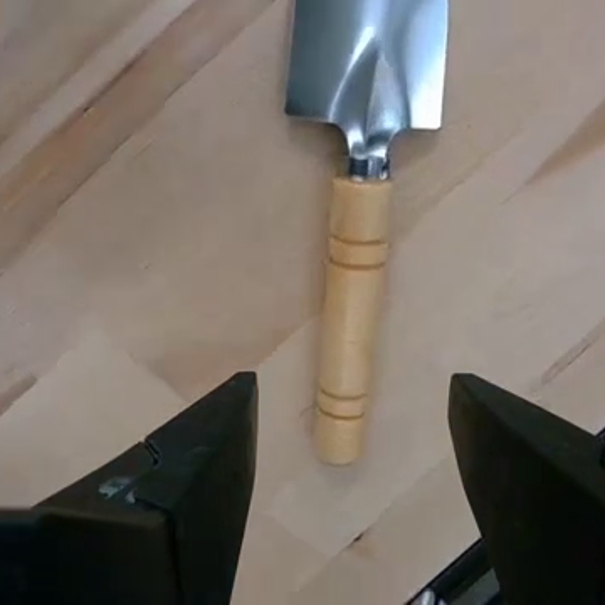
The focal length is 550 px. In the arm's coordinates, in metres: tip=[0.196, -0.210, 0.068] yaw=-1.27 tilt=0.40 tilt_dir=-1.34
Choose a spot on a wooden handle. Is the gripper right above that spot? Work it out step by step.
Wooden handle: pixel (353, 286)
Spot straight below the gripper: (253, 296)
Gap right in the picture ≈ 0.026 m
Gap up in the picture ≈ 0.004 m
Picture right, in the arm's axes = (cos(yaw), sin(yaw)) = (cos(-1.27), sin(-1.27)) = (0.296, -0.955)
Picture up, in the arm's axes = (-sin(yaw), cos(yaw)) = (0.955, 0.296)
Move = gap right × picture right + gap up × picture up = 0.026 × (0.296, -0.955) + 0.004 × (0.955, 0.296) = (0.012, -0.024) m
Target = tip + move = (0.196, -0.210) + (0.012, -0.024) = (0.208, -0.234) m
Length of the move = √(0.012² + (-0.024)²) = 0.027 m
Lined up (within 0.02 m)? 0.027 ≥ 0.02, so no
